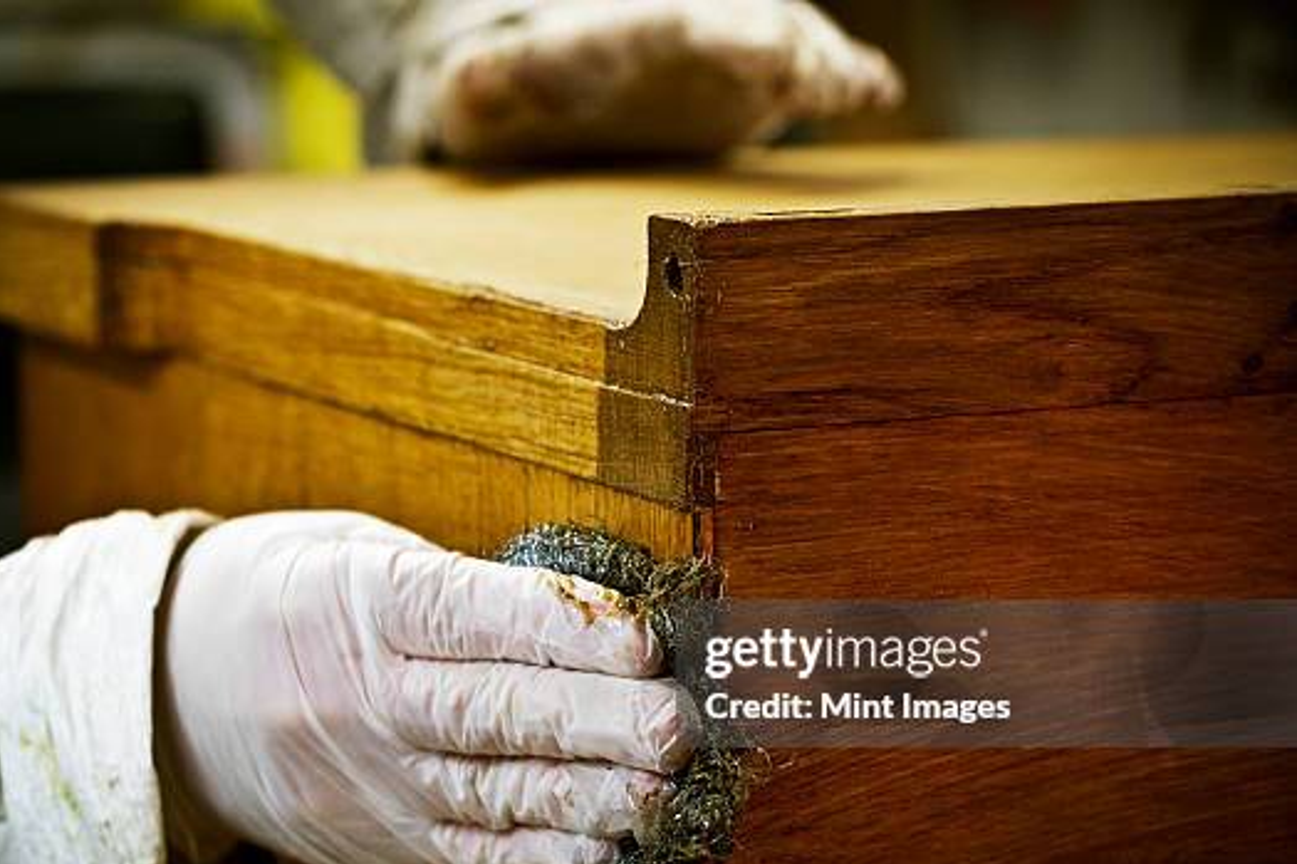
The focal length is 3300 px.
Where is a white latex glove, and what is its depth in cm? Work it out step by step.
Position in the image: (404, 706)
Edges: (162, 662), (686, 756)
Apparent span = √((686 - 162)² + (756 - 662)²) = 532 px
Real span ≈ 16.5 cm
Depth = focal length × real span / apparent span = 3300 × 16.5 / 532 = 102.3 cm
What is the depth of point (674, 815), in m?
0.963
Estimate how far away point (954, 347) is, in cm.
96.4
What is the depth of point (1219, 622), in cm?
101.5
